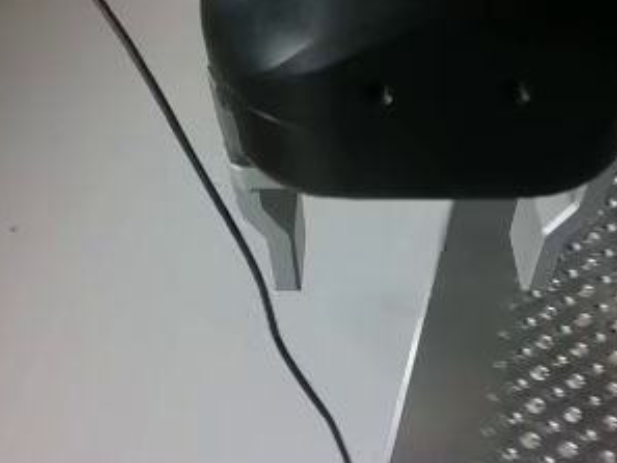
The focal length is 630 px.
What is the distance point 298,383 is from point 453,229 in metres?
0.142

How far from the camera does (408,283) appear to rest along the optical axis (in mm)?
403

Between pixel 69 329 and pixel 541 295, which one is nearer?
pixel 541 295

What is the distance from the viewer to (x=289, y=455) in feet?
1.171

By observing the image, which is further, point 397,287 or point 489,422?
point 397,287

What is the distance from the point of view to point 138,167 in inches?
19.48

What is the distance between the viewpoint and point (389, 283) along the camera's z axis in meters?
0.405

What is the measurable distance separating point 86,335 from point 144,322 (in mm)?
37

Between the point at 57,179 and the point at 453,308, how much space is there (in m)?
0.313

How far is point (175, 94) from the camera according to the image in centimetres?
53.6

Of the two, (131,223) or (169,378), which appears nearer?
(169,378)

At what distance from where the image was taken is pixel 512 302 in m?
0.379

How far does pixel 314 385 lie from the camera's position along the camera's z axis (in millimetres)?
375

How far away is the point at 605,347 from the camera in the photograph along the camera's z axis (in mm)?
356

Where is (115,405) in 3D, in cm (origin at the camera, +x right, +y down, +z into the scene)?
(-11.6, 10.5, 38.9)

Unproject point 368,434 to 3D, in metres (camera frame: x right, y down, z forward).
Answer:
(0.034, 0.116, 0.354)

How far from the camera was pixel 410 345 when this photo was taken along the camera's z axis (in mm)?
378

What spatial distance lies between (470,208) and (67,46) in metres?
0.388

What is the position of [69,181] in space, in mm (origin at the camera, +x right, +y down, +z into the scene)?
(-178, -37, 495)

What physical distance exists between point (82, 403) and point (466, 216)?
0.269 meters

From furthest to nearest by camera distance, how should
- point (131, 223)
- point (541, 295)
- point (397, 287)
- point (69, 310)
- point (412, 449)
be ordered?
point (131, 223) → point (69, 310) → point (397, 287) → point (541, 295) → point (412, 449)

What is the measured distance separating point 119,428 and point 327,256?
6.47 inches

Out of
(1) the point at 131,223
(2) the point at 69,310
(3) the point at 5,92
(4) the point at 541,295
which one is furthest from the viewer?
(3) the point at 5,92
